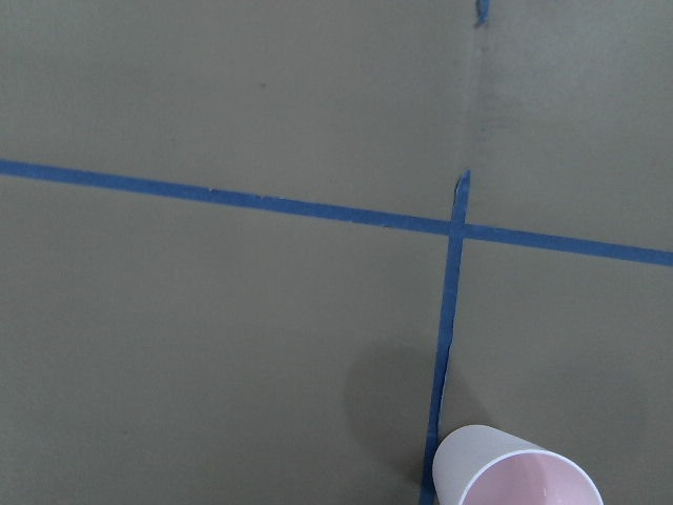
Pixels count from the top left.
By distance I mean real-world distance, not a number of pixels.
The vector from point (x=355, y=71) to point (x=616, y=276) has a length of 9 inches.
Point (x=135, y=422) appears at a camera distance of 12 inches.
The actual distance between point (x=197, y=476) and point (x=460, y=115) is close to 12 inches.
